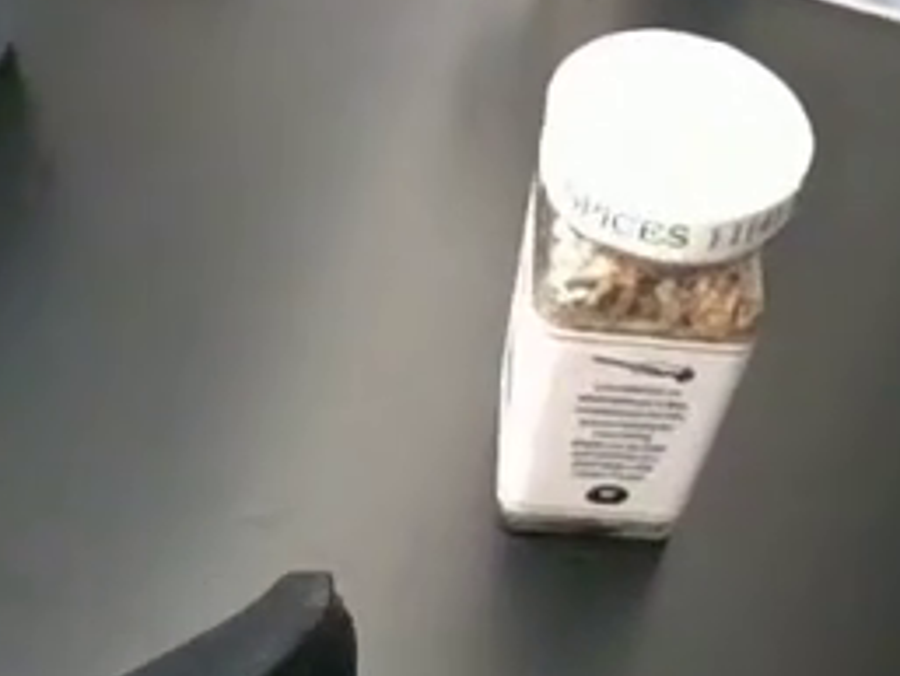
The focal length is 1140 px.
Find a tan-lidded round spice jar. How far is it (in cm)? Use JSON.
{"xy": [677, 134], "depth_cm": 18.5}
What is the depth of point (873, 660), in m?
0.260
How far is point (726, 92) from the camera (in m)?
0.193
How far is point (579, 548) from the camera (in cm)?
26.5
